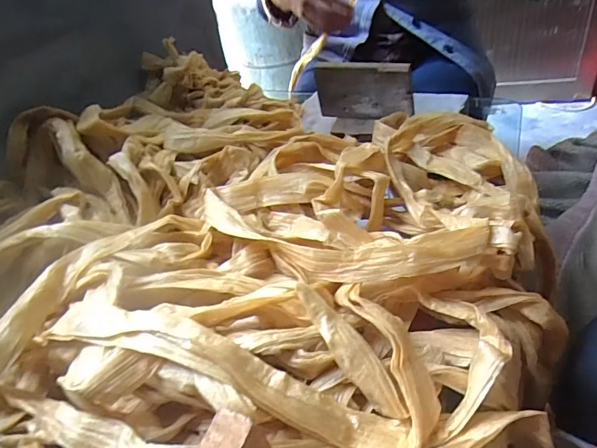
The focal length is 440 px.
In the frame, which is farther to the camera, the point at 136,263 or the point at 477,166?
the point at 477,166

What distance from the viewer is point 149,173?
0.47 metres

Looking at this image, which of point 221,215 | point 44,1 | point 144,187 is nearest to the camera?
point 221,215

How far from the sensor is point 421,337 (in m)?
0.34

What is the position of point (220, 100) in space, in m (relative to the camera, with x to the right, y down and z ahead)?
(-0.102, -0.164, 0.598)

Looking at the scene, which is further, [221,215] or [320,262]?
[221,215]

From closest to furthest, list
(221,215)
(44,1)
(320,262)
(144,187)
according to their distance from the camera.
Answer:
(320,262) < (221,215) < (144,187) < (44,1)

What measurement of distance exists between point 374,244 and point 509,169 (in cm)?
18.7

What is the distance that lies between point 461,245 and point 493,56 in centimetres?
142.1

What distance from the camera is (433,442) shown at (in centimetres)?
28.0

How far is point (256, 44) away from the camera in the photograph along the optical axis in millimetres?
1567

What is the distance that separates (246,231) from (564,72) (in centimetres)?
164.9

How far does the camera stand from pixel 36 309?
0.33 meters

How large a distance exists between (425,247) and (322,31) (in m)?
0.63

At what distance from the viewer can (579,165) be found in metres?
0.95

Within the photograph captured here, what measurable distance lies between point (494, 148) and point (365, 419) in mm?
333

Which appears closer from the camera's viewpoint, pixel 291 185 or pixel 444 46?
pixel 291 185

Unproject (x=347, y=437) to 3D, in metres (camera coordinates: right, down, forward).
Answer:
(0.031, 0.133, 0.276)

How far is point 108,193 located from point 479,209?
363mm

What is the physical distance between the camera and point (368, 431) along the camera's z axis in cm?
27.9

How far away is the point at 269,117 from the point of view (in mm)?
554

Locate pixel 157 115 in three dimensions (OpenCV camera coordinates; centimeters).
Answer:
(-17.0, -13.2, 55.4)

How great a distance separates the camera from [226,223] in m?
0.39
